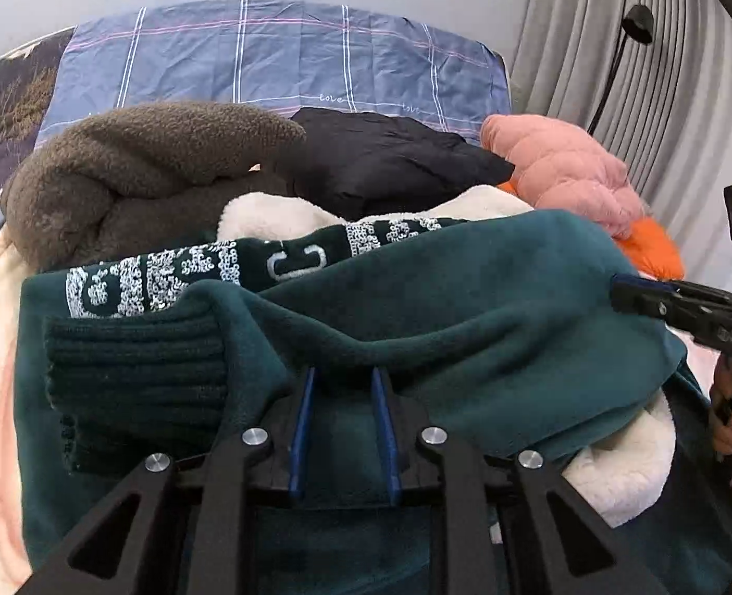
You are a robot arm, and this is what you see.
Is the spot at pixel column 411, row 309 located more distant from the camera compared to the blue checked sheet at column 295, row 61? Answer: no
